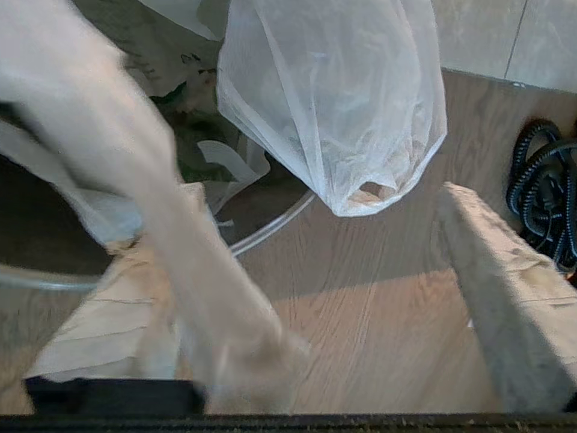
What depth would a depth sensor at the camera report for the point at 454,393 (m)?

0.928

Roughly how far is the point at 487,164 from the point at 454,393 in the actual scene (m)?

0.593

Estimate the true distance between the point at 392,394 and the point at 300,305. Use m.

0.371

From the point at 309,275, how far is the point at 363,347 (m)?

0.217

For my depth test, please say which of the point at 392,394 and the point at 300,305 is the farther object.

point at 392,394

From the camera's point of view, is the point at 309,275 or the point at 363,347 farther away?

point at 363,347

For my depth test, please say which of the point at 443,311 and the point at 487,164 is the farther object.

point at 443,311

